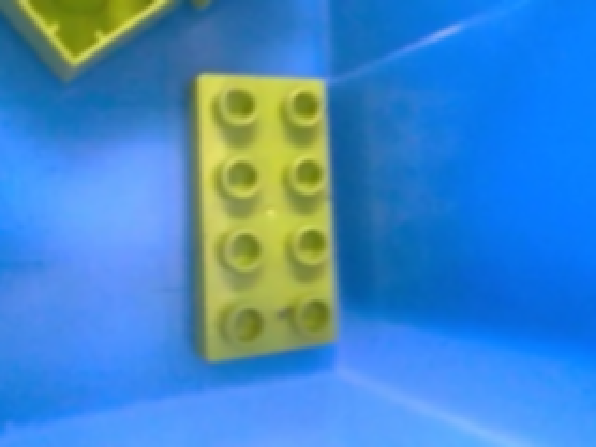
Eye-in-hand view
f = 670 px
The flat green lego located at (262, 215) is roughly 3.2cm across.
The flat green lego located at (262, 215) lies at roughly 15.3cm from the camera.
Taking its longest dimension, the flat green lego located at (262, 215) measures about 6.3cm.
